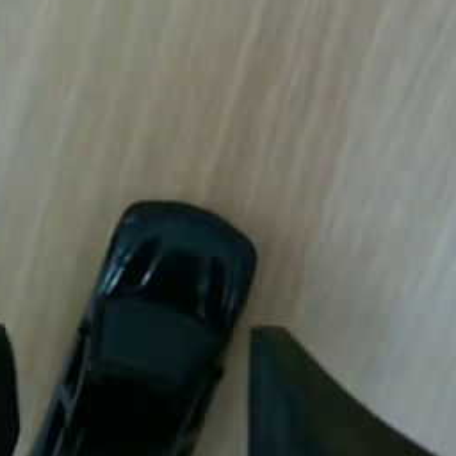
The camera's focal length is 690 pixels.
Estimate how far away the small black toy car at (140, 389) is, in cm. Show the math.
True size ≈ 2.7 cm
Endpoints: (66, 361), (206, 414)
Size in pixels = √((206 − 66)² + (414 − 361)²) = 150 px
Depth = focal length × true size ÷ size in pixels = 690 × 2.7 ÷ 150 = 12.4 cm
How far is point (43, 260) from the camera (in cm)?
14.1
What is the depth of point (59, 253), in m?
0.141
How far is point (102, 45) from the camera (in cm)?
14.0
